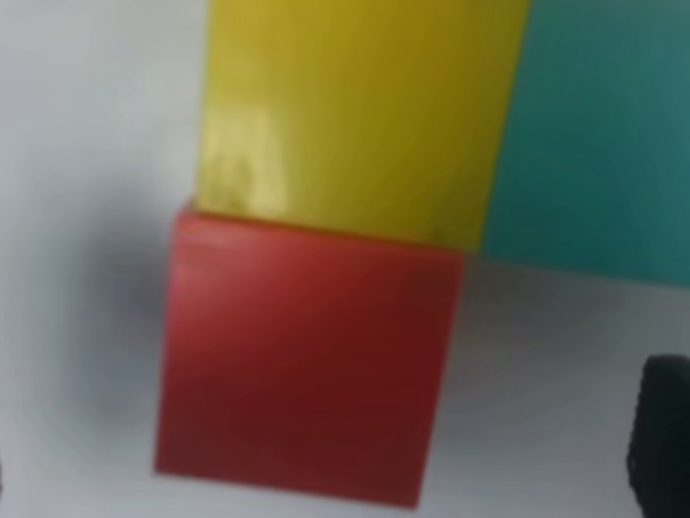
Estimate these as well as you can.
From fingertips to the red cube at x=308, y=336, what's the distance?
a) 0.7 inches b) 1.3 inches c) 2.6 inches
a
